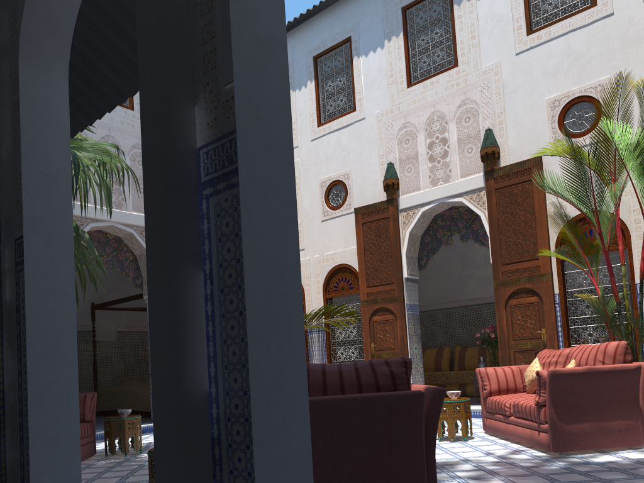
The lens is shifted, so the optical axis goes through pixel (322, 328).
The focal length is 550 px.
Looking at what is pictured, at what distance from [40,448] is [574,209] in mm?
4970

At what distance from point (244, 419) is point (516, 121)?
531cm

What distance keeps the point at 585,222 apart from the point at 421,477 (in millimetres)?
4010

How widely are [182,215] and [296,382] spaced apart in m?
0.50

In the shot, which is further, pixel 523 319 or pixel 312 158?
pixel 312 158

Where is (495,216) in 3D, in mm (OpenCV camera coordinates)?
(1758, -1131, 5570)

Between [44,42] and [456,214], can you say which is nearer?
[44,42]

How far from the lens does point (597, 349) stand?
370 cm

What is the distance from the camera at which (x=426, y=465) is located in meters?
2.08

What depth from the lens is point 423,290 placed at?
882cm

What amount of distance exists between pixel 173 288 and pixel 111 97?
88.3 inches

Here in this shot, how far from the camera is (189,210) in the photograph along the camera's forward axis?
128cm

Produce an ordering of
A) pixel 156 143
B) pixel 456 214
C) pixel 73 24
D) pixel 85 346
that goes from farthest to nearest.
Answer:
pixel 85 346
pixel 456 214
pixel 73 24
pixel 156 143

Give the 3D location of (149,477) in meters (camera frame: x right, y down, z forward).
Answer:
(-0.77, 0.67, 2.47)

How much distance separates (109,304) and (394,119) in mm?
4791

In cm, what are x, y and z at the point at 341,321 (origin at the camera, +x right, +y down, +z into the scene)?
(20, -7, 586)

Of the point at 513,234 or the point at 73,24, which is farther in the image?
the point at 513,234

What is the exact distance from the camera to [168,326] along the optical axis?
1.21m

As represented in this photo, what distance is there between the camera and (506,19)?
5.59 m

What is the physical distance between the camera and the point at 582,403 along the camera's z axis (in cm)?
347

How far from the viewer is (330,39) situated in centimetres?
711

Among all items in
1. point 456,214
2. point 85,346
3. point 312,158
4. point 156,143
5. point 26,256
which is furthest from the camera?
point 85,346

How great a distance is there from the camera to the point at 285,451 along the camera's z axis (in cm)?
101
